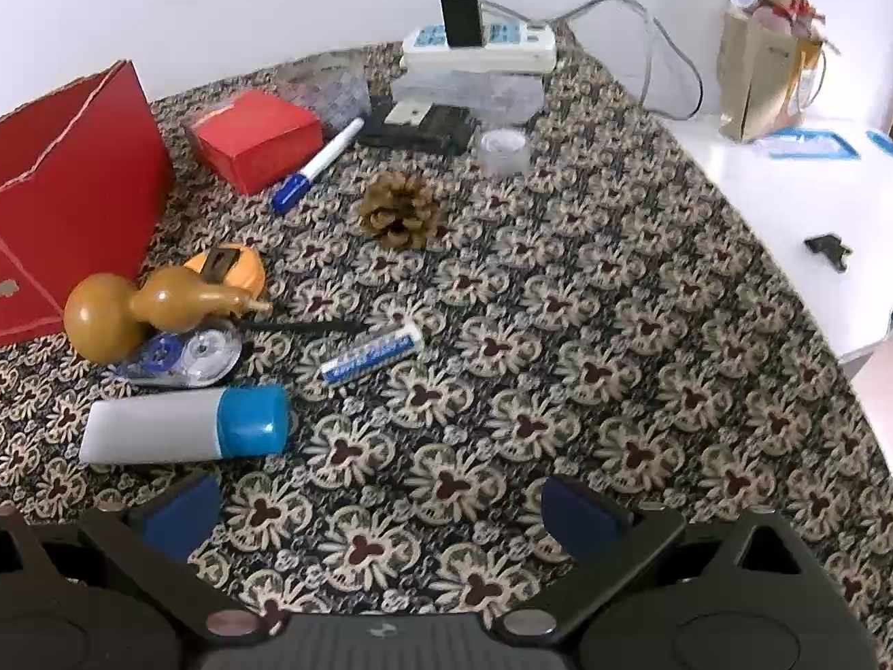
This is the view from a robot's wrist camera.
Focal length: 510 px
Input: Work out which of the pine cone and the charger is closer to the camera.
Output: The pine cone
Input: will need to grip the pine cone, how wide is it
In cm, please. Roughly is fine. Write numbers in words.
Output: Five centimetres
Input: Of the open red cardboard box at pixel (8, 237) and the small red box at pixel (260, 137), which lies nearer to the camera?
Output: The open red cardboard box
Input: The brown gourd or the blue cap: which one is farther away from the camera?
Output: The brown gourd
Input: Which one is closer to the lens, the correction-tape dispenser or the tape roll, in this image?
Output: The correction-tape dispenser
